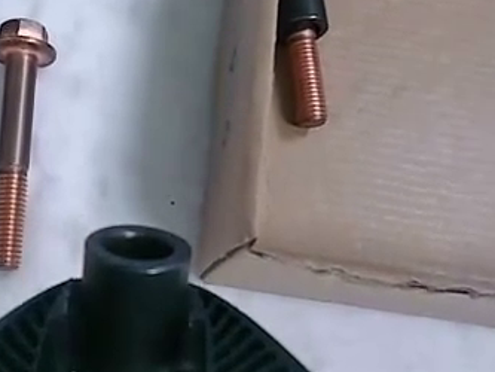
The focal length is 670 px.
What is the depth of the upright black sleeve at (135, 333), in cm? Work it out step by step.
Physical size ≈ 2.5 cm
Edge pixels: (70, 338), (204, 329)
Size in pixels = √((204 − 70)² + (338 − 329)²) = 134 px
Distance from the camera = focal length × physical size ÷ size in pixels = 670 × 2.5 ÷ 134 = 12.5 cm
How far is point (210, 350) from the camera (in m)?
0.110
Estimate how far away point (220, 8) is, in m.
0.230
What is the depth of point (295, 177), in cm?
21.2
